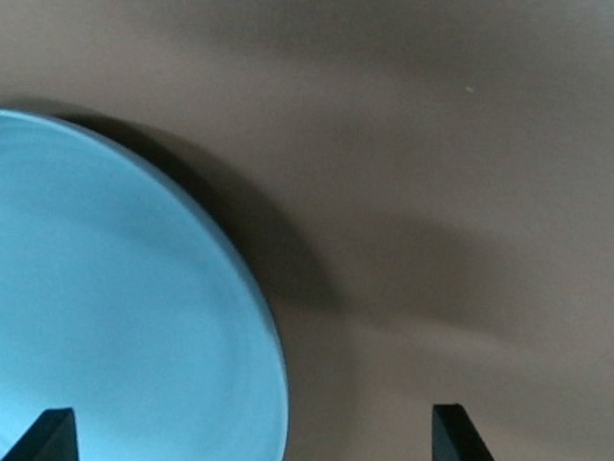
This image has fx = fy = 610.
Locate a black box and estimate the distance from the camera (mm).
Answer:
Black box not visible
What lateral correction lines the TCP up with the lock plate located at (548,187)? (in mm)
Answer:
Not in view
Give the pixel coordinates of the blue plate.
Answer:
(52,318)
